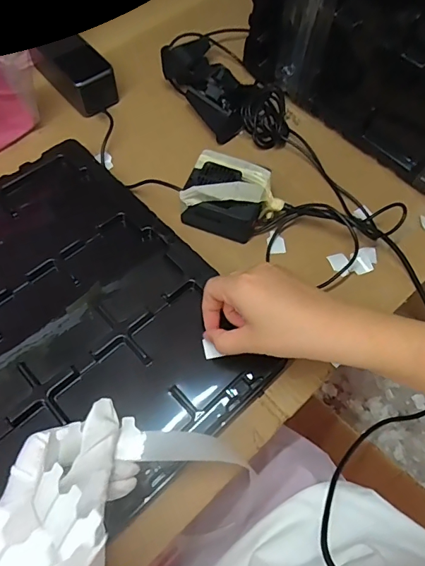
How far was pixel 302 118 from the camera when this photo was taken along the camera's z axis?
0.549m

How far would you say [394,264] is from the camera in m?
0.456

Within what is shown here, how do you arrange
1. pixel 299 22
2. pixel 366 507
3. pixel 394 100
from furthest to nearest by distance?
1. pixel 394 100
2. pixel 299 22
3. pixel 366 507

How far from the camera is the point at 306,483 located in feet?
1.483

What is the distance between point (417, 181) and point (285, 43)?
0.221 metres

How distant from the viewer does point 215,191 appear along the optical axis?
426 millimetres

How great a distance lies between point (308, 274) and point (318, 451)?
0.210 meters

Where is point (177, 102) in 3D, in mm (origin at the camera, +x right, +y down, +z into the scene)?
(-44, -227, 551)

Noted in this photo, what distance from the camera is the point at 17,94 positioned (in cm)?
48.7

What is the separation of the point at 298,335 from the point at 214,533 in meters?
0.245

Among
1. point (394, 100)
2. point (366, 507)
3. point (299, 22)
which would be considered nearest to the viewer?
point (366, 507)

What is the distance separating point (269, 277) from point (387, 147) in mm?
276

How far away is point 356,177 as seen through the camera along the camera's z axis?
0.533 m

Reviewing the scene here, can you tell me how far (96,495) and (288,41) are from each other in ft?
1.643

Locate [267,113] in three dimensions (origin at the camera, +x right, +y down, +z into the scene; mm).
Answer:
(66, -206, 533)

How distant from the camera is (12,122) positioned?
1.661ft

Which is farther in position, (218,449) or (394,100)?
(394,100)

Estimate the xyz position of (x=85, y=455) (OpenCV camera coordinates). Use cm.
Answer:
(-8.4, 11.5, 29.2)

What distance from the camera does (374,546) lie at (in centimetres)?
39.6

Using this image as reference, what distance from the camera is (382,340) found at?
12.37 inches

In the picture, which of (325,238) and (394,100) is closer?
(325,238)

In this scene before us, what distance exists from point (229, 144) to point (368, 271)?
0.732ft

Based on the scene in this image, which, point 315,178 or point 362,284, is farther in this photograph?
point 315,178
